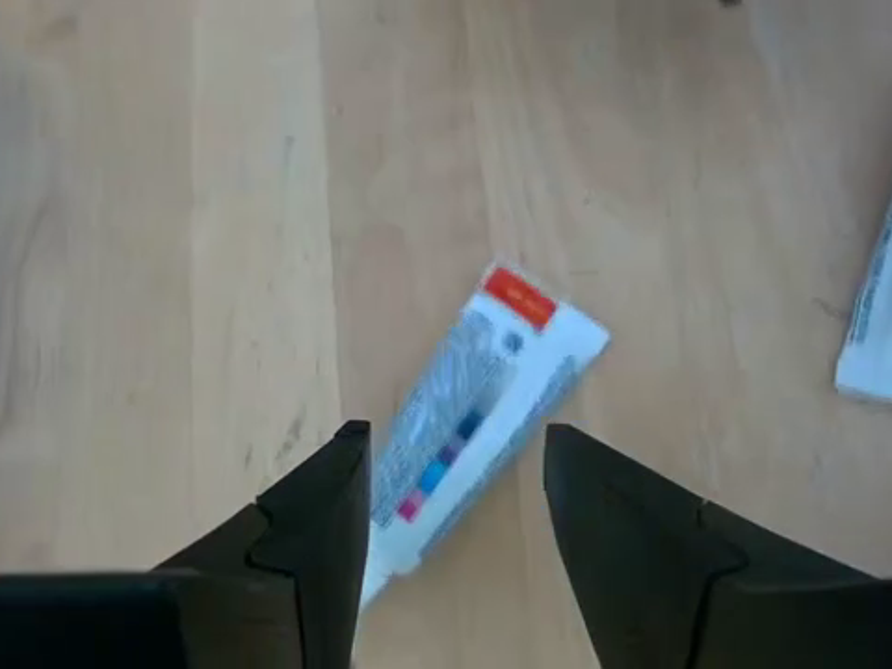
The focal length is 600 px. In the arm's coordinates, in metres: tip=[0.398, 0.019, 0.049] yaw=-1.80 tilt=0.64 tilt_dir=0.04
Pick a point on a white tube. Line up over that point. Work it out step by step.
White tube: pixel (476, 419)
Going straight down, the gripper lands at: (473, 461)
Offset right in the picture ~ 0.001 m
Offset up in the picture ~ 0.010 m
Picture right, in the arm's axes = (cos(yaw), sin(yaw)) = (cos(-1.80), sin(-1.80)) = (-0.227, -0.974)
Picture up, in the arm's axes = (-sin(yaw), cos(yaw)) = (0.974, -0.227)
Move = offset right * picture right + offset up * picture up = 0.001 * (-0.227, -0.974) + 0.010 * (0.974, -0.227) = (0.010, -0.003) m
Goal = tip + move = (0.398, 0.019) + (0.010, -0.003) = (0.408, 0.016) m
Length of the move = sqrt(0.010**2 + (-0.003)**2) = 0.010 m
Already lined up (within 0.02 m)? 0.010 < 0.02, so yes
